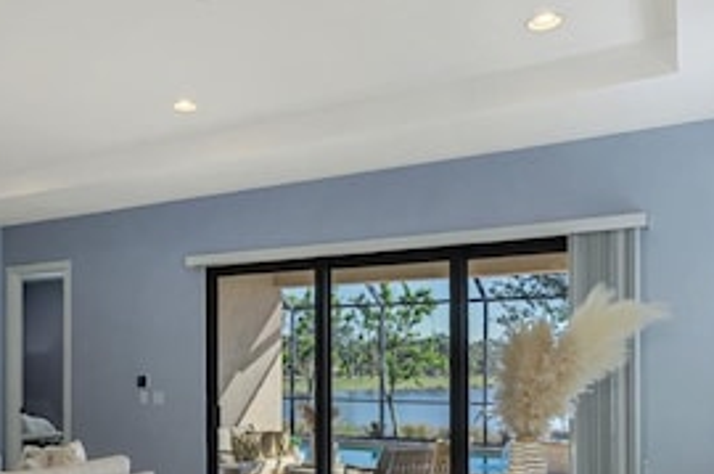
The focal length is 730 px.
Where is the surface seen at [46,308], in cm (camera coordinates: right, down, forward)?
(-421, 97, 947)

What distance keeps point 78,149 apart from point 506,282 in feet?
11.3

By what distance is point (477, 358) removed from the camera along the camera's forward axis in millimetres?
5418

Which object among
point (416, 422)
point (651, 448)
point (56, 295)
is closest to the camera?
point (651, 448)

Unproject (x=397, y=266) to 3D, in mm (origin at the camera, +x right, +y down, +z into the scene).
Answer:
(294, 261, 5808)

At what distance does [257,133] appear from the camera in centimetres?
543

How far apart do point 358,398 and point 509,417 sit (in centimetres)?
344

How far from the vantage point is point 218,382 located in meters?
6.29

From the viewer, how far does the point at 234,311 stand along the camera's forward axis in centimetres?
640

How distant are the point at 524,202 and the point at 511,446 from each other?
9.79ft

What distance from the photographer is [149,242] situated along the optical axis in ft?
22.0

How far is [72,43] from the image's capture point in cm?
397

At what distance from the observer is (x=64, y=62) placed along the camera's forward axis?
4.19 metres

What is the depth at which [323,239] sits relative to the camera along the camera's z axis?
5.98 metres

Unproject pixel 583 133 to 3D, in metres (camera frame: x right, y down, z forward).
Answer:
(1.42, -0.61, 5.06)

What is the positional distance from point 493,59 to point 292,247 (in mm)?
2335

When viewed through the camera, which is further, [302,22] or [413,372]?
[413,372]

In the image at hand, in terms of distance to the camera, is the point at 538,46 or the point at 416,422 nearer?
the point at 538,46

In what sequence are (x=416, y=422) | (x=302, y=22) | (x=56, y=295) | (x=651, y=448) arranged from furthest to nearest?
(x=56, y=295) > (x=416, y=422) > (x=651, y=448) > (x=302, y=22)

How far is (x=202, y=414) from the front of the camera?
622 centimetres

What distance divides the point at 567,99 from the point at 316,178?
2200 mm

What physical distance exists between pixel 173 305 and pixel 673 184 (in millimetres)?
4063

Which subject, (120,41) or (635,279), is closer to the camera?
(120,41)
